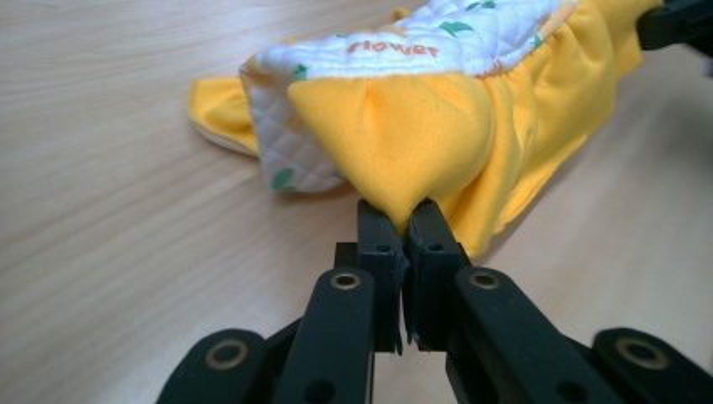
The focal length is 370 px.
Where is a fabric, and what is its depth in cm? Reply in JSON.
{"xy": [439, 106], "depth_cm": 10.5}
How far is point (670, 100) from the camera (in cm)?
31.7
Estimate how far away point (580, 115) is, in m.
0.187
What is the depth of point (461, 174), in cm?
11.2
